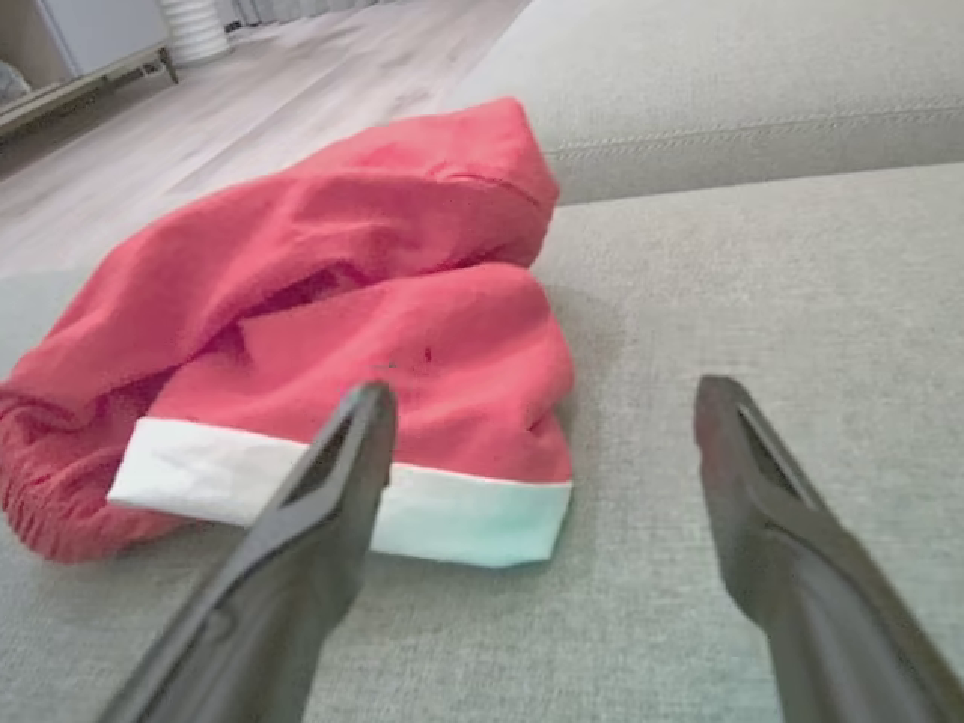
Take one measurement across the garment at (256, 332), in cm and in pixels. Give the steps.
Real size ~ 13.6 cm
Edges: (50, 332), (559, 332)
Apparent size = 559 - 50 = 509 px
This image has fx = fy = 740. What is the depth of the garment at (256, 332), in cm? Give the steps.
Depth = focal length * real size / apparent size = 740 * 13.6 / 509 = 19.8 cm
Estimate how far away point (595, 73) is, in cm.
59.8
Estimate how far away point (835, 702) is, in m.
0.064
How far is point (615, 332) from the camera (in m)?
0.249
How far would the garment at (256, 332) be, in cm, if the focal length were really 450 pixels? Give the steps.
Depth = focal length * real size / apparent size = 450 * 13.6 / 509 = 12.0 cm
